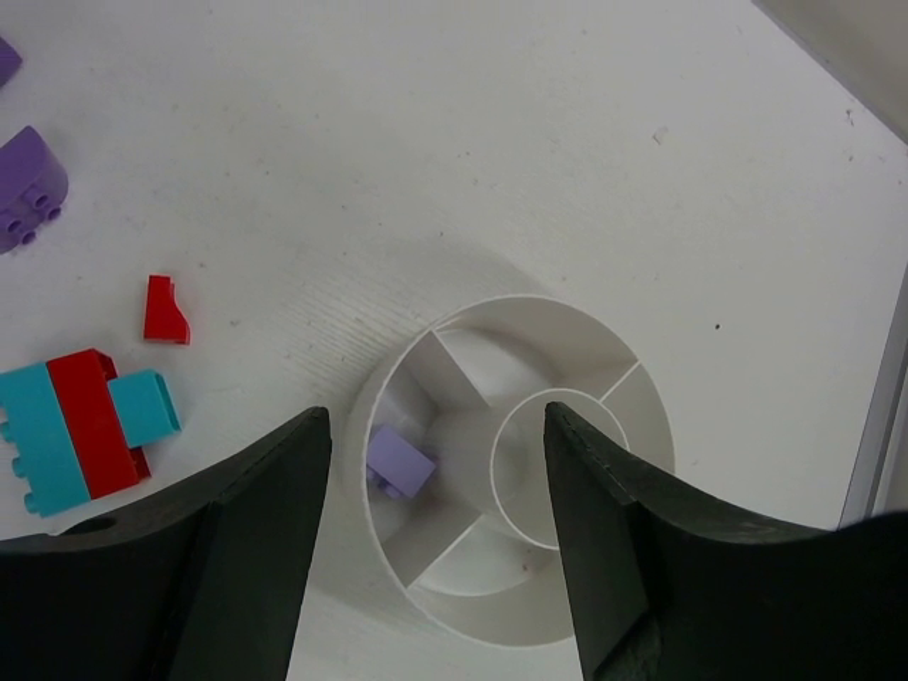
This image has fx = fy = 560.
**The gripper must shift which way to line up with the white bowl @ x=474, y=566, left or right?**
right

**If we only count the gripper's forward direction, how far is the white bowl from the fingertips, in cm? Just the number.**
2.1

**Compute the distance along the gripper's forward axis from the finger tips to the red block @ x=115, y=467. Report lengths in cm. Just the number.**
3.3

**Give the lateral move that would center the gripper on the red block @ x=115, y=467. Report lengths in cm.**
left by 14.3

